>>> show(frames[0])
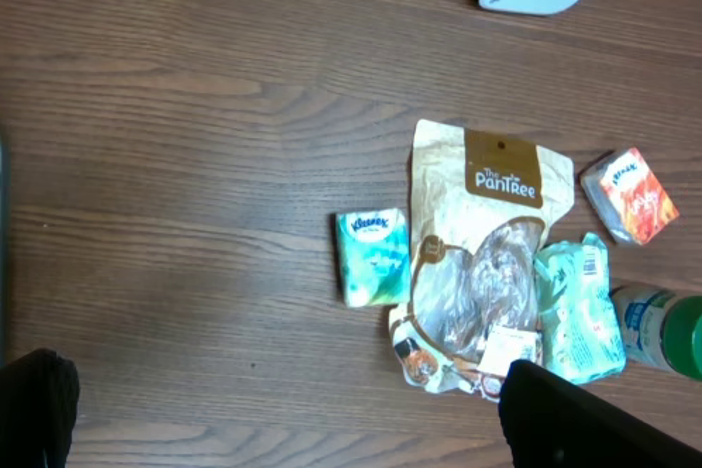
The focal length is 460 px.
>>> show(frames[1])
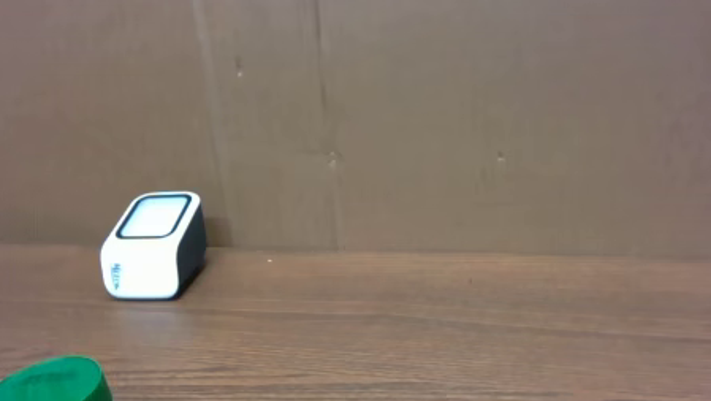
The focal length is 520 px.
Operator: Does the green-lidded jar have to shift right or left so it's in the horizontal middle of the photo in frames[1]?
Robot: right
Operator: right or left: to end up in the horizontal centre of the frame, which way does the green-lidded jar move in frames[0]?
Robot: left
